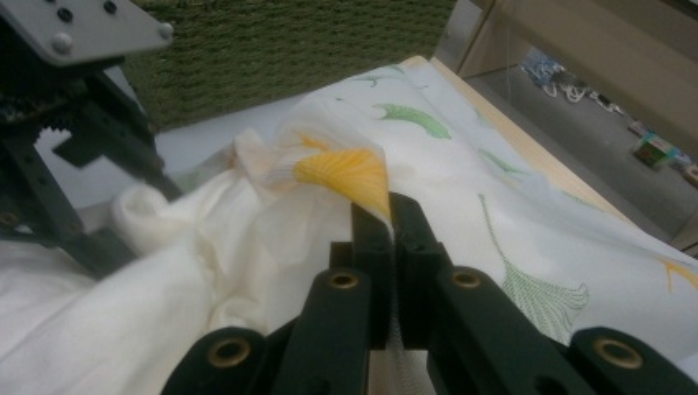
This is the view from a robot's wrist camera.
Prompt: camera to the pillowcase located at x=362, y=175 distance pls
Answer in inches. Roughly is fine. Return JSON.
Response: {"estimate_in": 5}

Prompt: camera to the spot at x=442, y=277 distance pls
Answer in inches. Roughly is fine. Return JSON.
Response: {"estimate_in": 3}

Prompt: camera to the spot at x=55, y=38 distance pls
Answer in inches. Roughly is fine. Return JSON.
Response: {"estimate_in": 5}

Prompt: camera to the spot at x=17, y=167 distance pls
Answer in inches. Roughly is fine. Return JSON.
Response: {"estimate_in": 6}

Prompt: camera to the spot at x=560, y=30 distance pls
Answer in inches. Roughly is fine. Return JSON.
Response: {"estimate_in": 55}

Prompt: camera to the spot at x=257, y=117 distance pls
Answer in inches. Roughly is fine. Return JSON.
Response: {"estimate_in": 14}

Prompt: Any idea how far the pillowcase located at x=362, y=175 is from the spot at x=442, y=277 in inches? Roughly is fine. Return JSON.
Response: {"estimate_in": 2}

Prompt: Need depth of the spot at x=84, y=150 from the camera. Answer in inches. Roughly is fine. Return JSON.
Response: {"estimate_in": 8}

